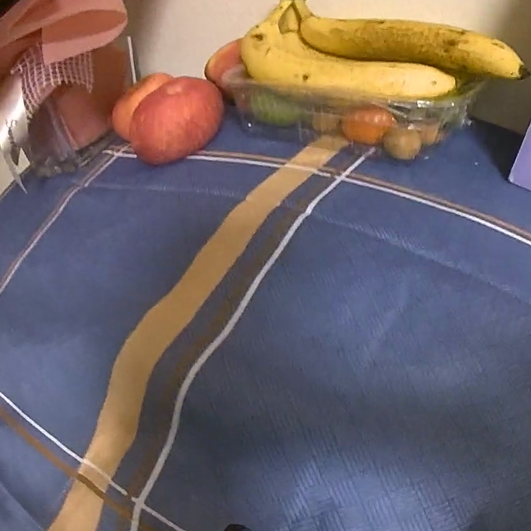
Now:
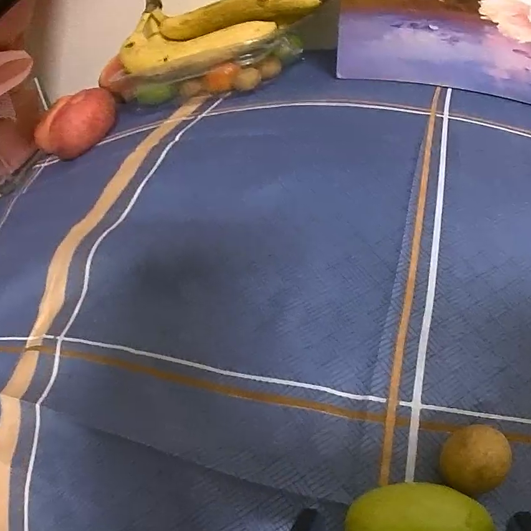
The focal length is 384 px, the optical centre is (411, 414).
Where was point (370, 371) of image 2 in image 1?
out of view
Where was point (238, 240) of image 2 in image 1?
[410, 458]
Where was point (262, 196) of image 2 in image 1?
[439, 385]
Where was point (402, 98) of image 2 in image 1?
out of view
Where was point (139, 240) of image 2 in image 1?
[258, 391]
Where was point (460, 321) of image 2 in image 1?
out of view
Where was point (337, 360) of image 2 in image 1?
out of view
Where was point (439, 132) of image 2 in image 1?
out of view
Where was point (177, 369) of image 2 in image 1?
out of view
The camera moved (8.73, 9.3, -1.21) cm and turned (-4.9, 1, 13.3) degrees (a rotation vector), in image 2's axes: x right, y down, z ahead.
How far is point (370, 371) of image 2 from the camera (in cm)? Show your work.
Same point in image 1: out of view, so can't triangulate
Depth by eye ~ 15.4 cm
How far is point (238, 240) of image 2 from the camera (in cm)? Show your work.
Same point in image 1: (410, 458)
Lens distortion: too large to triangulate
Depth by eye ~ 16.7 cm
